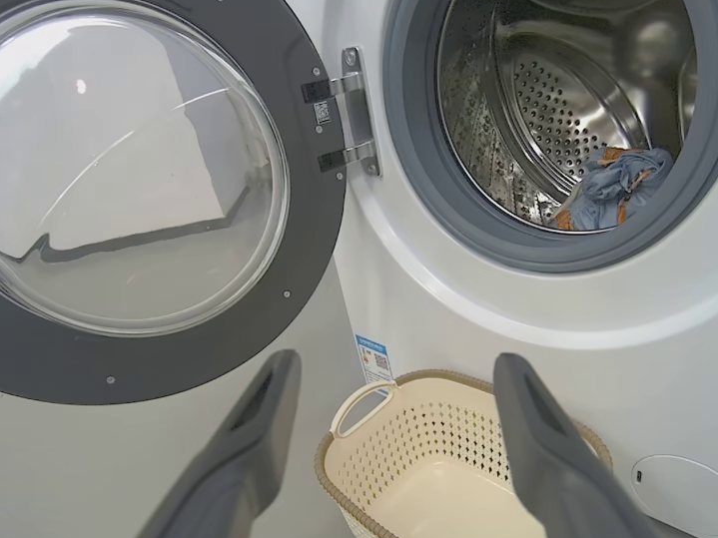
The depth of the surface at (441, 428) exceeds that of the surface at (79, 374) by 0.170 meters.
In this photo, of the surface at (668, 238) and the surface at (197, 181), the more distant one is the surface at (197, 181).
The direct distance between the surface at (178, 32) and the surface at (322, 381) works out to 0.599 meters.
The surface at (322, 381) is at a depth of 0.860 meters.
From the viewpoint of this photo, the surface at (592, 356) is 0.457 meters away.
